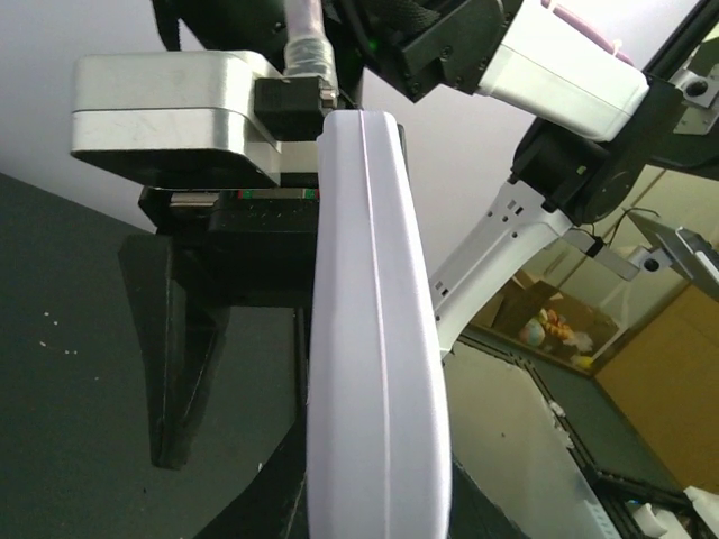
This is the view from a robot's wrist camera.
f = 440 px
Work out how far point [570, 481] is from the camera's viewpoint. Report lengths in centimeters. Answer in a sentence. The estimated depth of point [570, 481] from the camera is 71.1 centimeters.
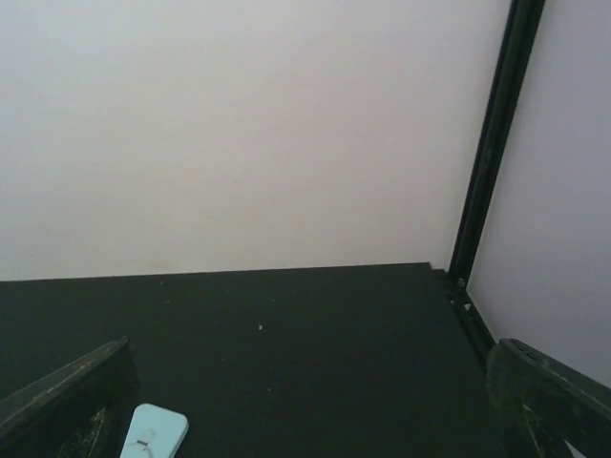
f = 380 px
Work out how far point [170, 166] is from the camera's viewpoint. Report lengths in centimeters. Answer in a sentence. The estimated depth of point [170, 166] from the camera is 58.5 centimeters.
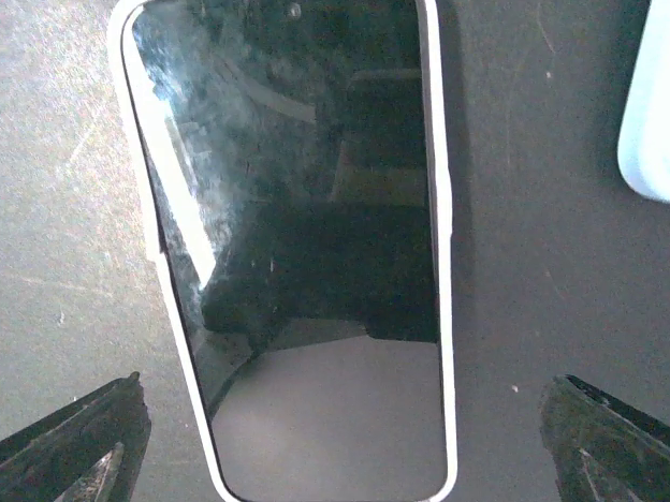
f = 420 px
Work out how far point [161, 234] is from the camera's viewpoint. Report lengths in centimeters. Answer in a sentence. The estimated depth of point [161, 234] from the camera is 11.6 centimeters.
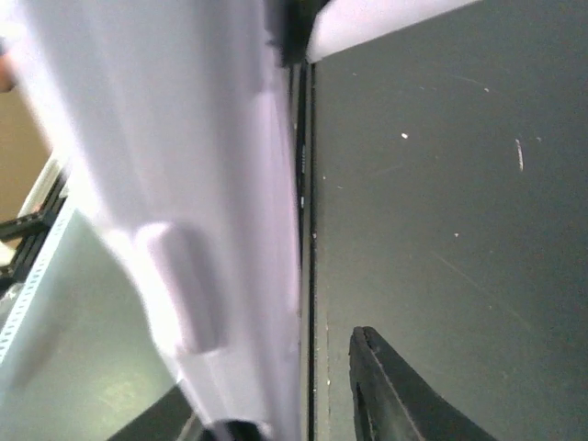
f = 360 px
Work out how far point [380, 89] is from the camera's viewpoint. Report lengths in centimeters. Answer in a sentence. The estimated depth of point [380, 89] from the camera is 52.6 centimeters.
